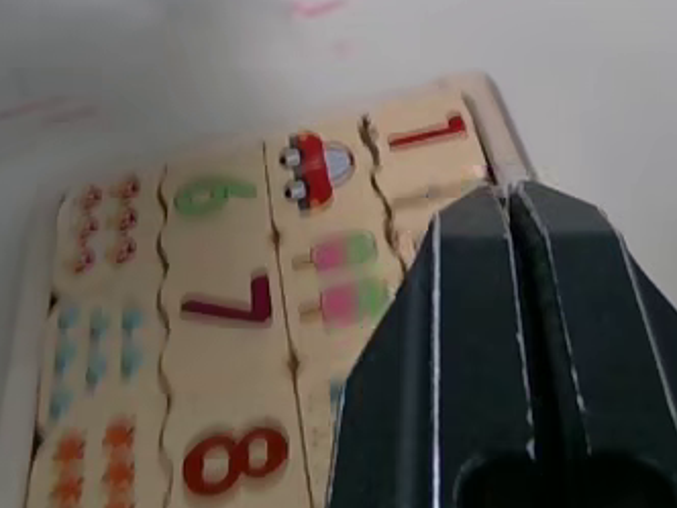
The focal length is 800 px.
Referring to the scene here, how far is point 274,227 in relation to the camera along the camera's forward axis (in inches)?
7.92

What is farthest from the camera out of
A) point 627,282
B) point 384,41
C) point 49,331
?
point 384,41

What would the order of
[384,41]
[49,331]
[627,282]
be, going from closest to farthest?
[627,282] → [49,331] → [384,41]

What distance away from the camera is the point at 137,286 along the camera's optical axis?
200 mm

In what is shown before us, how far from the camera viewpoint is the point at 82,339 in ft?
0.637

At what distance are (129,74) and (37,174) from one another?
0.045m

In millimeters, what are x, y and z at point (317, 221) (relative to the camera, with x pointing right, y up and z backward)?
(-5, 8, -199)

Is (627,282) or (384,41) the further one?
(384,41)

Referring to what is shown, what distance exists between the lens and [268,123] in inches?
9.10

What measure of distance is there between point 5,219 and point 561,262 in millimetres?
195

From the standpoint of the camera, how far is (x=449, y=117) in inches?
8.35

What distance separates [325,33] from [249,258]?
92mm

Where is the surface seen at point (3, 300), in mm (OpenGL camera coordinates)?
(-83, -11, -213)

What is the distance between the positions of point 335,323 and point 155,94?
11.2 centimetres

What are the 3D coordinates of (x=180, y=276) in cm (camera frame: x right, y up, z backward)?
(-3.7, -0.5, -19.8)

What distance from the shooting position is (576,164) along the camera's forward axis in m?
0.196

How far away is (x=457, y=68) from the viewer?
0.751ft

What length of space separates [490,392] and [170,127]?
0.636 feet

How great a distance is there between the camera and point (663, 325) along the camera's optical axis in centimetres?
6.7

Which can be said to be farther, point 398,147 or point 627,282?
point 398,147

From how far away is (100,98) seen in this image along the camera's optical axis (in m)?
0.257

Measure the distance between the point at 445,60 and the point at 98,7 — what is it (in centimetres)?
13.5
